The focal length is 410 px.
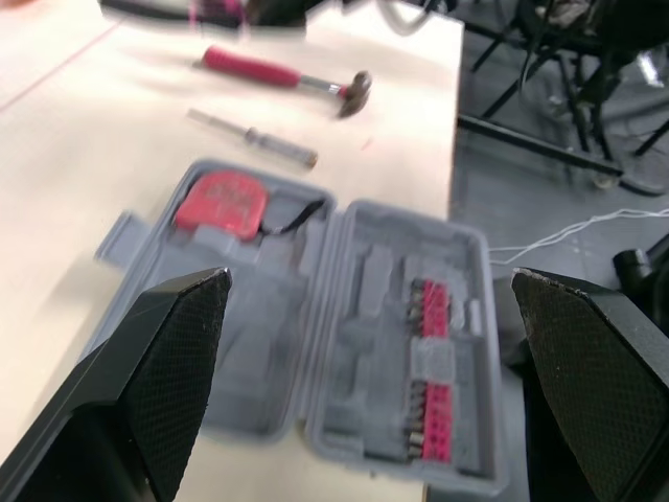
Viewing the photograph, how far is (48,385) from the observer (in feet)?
0.733

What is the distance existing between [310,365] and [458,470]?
10.6cm

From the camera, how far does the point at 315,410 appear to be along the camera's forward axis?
0.751 ft

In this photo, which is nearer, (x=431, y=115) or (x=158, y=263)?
(x=158, y=263)

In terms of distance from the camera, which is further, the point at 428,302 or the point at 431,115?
the point at 431,115

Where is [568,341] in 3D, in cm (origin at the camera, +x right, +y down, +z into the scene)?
(4.4, 1.7, 7.6)

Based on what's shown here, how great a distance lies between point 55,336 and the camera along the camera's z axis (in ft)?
0.790

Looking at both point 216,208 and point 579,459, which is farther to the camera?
point 216,208

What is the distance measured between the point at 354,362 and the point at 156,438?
20.9 centimetres

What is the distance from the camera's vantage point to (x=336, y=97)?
449 millimetres

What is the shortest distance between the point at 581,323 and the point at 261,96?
40.7 cm

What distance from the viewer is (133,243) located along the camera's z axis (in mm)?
266

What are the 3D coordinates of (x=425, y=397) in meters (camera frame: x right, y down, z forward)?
(0.056, 0.091, 0.252)

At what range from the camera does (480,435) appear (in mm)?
251

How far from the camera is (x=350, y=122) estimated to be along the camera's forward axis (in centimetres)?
42.8

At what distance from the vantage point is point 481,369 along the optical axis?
275mm

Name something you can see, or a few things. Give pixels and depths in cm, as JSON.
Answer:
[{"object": "hammer", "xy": [273, 73], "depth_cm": 42.9}]
